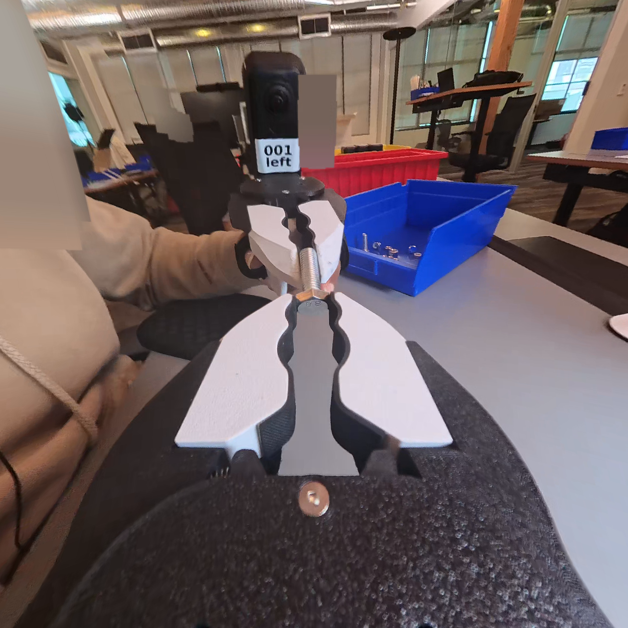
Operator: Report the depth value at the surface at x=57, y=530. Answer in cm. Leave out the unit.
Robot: 17.7
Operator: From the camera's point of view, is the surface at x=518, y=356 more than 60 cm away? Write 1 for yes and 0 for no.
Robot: 0
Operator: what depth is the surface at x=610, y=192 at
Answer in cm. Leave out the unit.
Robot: 332.3
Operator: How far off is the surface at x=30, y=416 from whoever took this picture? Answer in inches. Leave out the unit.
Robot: 7.6
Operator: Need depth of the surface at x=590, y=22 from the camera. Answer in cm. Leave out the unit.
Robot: 392.7
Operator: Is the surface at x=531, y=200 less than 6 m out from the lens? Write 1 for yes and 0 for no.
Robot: 1
